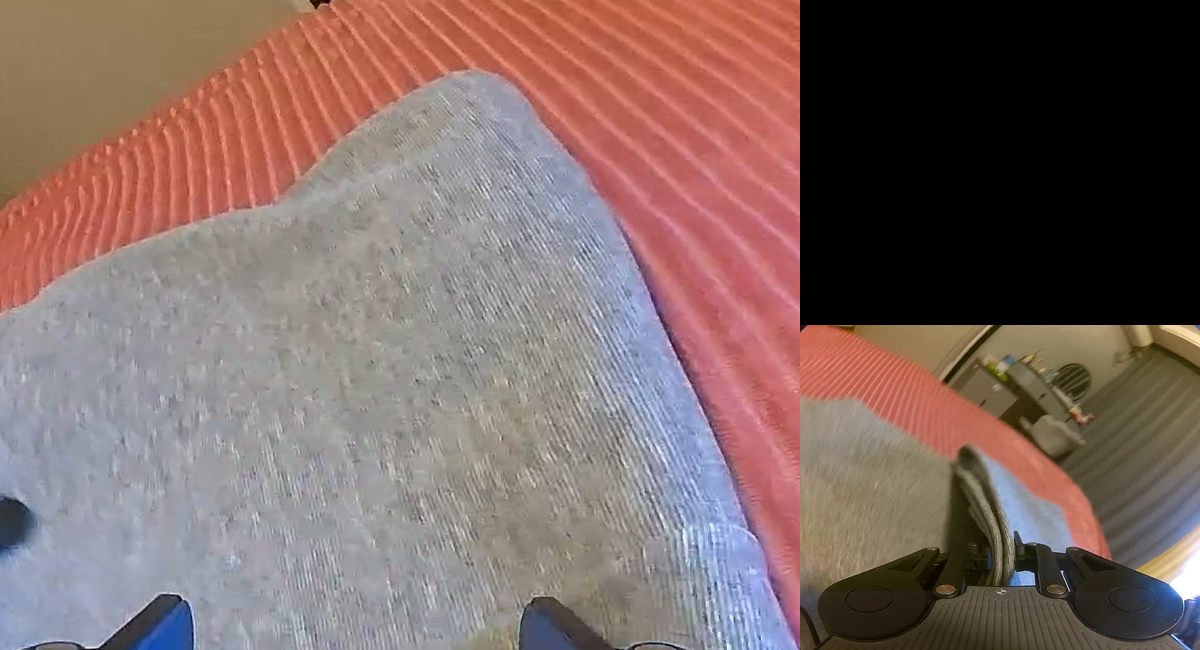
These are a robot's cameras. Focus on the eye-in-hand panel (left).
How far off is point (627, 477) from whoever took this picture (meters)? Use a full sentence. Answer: In this image, the depth of point (627, 477) is roughly 0.14m.
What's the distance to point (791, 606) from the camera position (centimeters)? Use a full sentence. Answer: Point (791, 606) is at a depth of 14cm.
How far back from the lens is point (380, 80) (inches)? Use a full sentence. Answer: In this image, the depth of point (380, 80) is roughly 16in.
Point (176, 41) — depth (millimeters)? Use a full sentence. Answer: The camera is separated from point (176, 41) by 1841mm.
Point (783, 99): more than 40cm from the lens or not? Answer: no
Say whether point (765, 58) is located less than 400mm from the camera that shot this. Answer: yes
